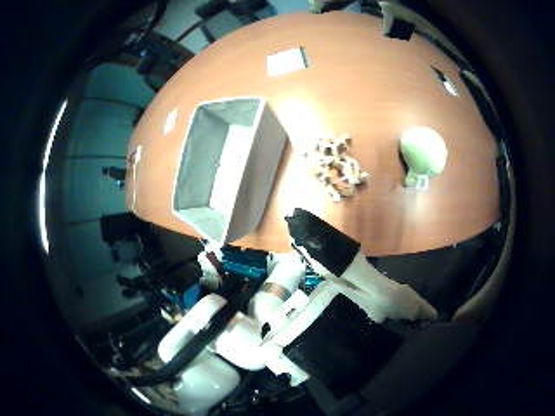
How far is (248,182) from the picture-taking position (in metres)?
0.271

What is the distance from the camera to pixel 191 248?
1.881m

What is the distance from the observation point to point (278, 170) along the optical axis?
378mm

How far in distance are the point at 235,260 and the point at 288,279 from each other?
0.928ft

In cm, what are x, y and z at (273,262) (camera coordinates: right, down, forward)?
(-1.0, 20.8, 44.1)

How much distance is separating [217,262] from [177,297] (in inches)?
23.74

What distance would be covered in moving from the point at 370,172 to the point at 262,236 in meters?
0.369

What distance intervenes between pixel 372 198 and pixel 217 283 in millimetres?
1393

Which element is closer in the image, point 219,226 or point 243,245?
point 219,226

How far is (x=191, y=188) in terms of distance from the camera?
0.378 m

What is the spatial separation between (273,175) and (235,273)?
458 mm

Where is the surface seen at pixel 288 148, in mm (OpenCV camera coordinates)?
(38, -164, 361)

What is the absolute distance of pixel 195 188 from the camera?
392mm

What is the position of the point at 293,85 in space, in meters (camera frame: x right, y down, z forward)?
(0.059, -0.390, 0.329)

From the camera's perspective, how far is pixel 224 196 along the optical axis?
17.75 inches

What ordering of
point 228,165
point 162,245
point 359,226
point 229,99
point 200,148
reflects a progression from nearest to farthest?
point 229,99 → point 359,226 → point 200,148 → point 228,165 → point 162,245

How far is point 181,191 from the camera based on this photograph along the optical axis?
0.348 meters

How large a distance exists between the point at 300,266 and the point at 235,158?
425 millimetres

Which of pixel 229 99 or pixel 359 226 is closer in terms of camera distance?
pixel 229 99

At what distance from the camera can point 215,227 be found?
33.7cm

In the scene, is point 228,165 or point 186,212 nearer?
point 186,212

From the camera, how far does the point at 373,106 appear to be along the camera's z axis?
0.256 meters

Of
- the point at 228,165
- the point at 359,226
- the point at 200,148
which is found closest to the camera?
the point at 359,226
